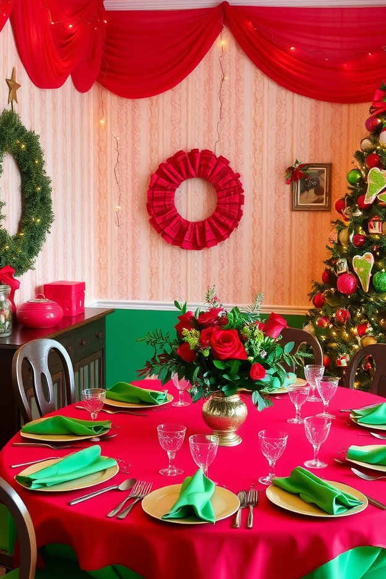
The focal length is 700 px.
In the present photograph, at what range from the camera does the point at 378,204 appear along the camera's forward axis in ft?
14.3

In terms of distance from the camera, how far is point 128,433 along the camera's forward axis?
246cm

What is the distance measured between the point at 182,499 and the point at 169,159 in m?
3.73

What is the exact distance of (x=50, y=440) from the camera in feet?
7.64

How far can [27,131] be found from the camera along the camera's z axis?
13.5ft

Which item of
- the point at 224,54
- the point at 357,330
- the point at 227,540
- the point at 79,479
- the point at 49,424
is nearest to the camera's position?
the point at 227,540

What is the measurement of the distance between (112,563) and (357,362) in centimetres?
182

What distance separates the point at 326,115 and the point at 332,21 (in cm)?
65

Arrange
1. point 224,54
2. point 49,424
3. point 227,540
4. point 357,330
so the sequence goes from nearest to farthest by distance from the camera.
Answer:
point 227,540 < point 49,424 < point 357,330 < point 224,54

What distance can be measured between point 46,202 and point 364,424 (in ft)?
8.41

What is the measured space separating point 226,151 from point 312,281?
3.81ft

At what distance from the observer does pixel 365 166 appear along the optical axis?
174 inches

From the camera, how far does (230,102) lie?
513cm

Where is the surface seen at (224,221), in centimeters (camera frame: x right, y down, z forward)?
(23, -51, 515)

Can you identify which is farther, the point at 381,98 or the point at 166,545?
the point at 381,98

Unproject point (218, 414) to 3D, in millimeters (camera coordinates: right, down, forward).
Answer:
(86, 417, 2335)

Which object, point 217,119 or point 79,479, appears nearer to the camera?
point 79,479

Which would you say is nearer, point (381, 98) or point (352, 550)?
point (352, 550)

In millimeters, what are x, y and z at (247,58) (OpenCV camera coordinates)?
(402, -1692, 5064)

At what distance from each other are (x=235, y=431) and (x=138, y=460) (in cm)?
37

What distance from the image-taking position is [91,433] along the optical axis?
234cm

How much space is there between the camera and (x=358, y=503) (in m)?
1.84

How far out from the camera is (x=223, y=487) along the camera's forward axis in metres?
1.99
